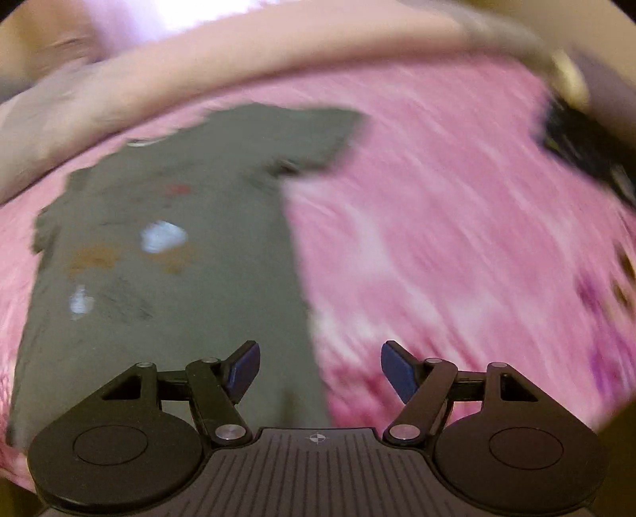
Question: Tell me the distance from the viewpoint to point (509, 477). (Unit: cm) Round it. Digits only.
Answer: 4

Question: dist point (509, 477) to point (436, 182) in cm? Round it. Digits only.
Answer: 36

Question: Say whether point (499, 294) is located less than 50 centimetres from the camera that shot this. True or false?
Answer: true

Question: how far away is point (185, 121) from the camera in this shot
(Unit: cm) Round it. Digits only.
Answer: 51

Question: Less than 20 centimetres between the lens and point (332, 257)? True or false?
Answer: false

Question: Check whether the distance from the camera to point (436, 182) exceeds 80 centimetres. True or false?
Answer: false

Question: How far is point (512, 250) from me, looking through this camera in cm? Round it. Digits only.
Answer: 28

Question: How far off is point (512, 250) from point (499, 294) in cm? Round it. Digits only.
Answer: 6

